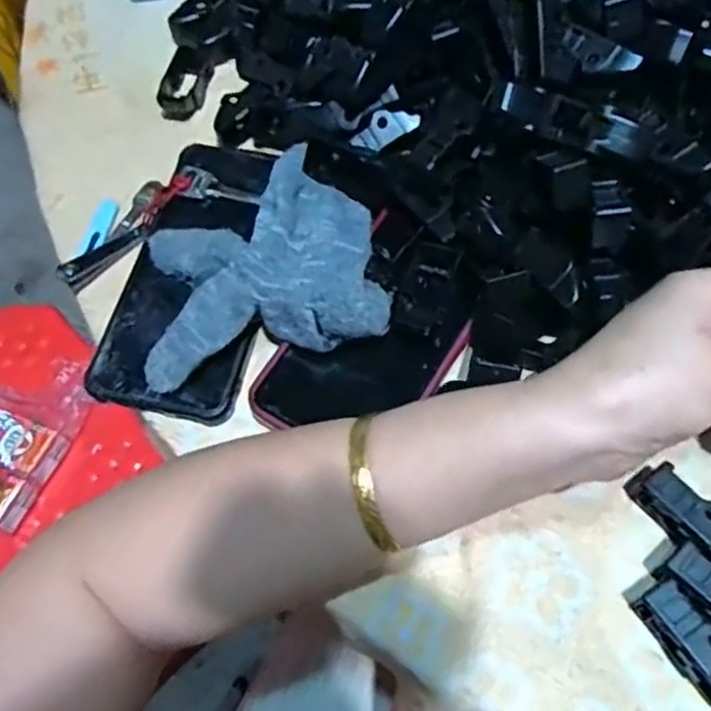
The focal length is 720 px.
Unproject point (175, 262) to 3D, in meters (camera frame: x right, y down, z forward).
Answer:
(-0.095, -0.049, 0.381)

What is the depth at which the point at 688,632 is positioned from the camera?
11.21 inches

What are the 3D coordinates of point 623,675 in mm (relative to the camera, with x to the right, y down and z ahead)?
(111, 132, 297)

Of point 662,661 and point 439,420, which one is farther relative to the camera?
point 662,661

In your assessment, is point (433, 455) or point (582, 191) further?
point (582, 191)

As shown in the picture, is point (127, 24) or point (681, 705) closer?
point (681, 705)

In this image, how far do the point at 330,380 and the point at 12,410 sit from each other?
0.480m

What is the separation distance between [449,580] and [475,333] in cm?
11.8

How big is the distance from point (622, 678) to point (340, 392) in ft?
0.569

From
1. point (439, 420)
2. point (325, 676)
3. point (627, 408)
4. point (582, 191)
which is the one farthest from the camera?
point (325, 676)

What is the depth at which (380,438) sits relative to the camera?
275 mm

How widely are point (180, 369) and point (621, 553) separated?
0.719 feet

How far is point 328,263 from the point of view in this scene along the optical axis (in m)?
0.328

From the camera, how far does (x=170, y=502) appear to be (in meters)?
0.286

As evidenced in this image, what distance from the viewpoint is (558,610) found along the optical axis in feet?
1.011

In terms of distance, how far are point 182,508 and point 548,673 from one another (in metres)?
0.164

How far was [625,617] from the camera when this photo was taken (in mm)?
307

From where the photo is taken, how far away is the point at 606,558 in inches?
12.50

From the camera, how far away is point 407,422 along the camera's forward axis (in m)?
0.275

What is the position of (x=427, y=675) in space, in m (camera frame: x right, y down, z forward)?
(0.030, 0.134, 0.302)

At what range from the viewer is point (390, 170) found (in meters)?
0.373

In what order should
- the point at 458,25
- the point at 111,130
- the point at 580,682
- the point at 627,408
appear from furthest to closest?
the point at 111,130 > the point at 458,25 > the point at 580,682 > the point at 627,408

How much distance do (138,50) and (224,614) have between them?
0.370m
